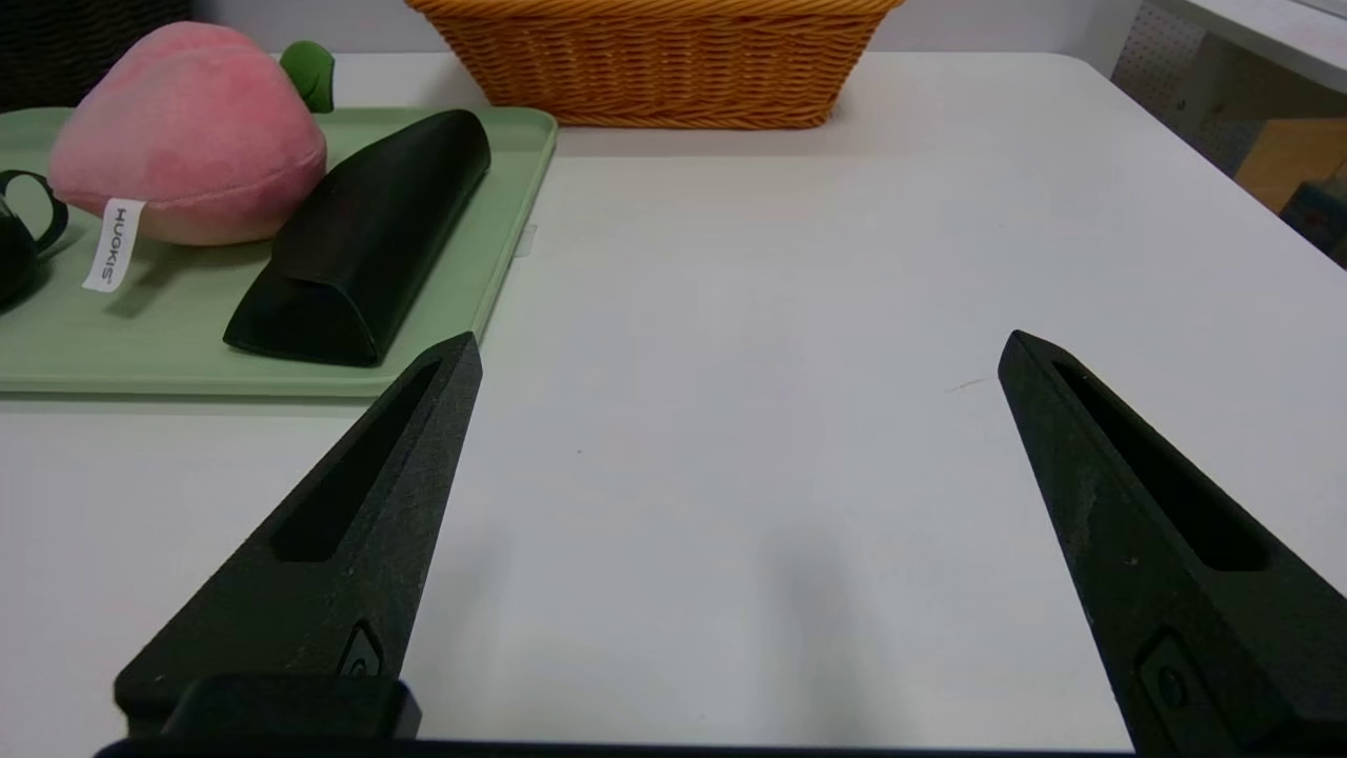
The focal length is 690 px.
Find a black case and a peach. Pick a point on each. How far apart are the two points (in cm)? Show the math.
Black case: at (364, 238), depth ≈ 27.8 cm
Peach: at (188, 159), depth ≈ 28.2 cm
Offset across the image ≈ 8.3 cm
Depth offset = 28.2 - 27.8 = 0.4 cm
Distance = sqrt(offset across the image^2 + depth offset^2) = sqrt(8.3^2 + 0.4^2) = 8.3 cm
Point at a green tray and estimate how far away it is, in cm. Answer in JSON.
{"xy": [443, 317], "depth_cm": 29.6}
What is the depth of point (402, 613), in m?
0.086
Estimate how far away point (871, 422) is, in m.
0.248
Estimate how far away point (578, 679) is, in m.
0.180
